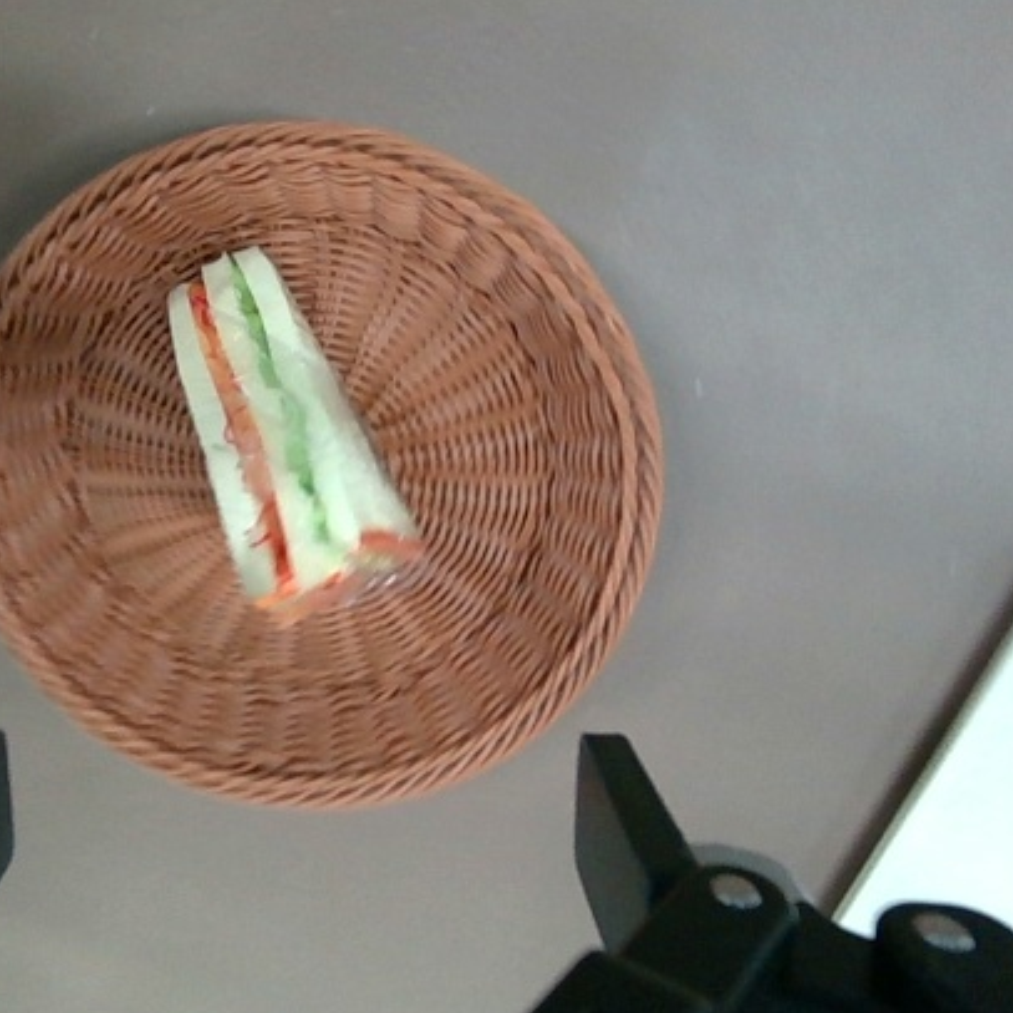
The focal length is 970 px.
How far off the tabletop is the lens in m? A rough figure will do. ~0.43m
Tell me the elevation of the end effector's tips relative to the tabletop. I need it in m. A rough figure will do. ~0.28m
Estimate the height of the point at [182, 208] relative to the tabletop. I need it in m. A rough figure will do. ~0.04m
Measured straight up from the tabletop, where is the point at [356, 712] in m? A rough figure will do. ~0.03m
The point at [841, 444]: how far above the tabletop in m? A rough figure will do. ~0.00m
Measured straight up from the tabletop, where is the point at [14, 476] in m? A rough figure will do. ~0.03m
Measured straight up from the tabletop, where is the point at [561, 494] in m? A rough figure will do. ~0.02m
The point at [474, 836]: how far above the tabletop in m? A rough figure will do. ~0.00m
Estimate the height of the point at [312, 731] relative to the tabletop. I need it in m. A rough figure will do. ~0.03m
